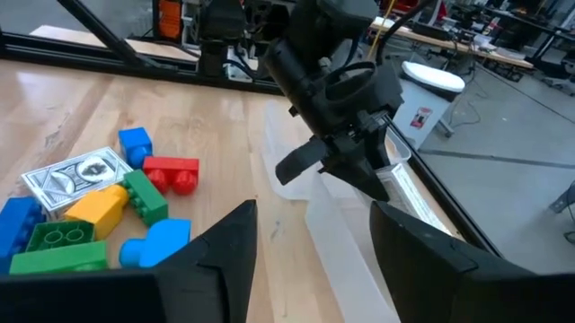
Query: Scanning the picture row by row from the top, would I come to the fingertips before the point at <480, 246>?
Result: yes
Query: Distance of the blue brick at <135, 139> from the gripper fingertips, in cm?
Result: 33.8 cm
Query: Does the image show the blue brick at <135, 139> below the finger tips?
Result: no
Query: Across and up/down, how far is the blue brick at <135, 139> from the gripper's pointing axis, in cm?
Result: left 20.9 cm, down 4.7 cm
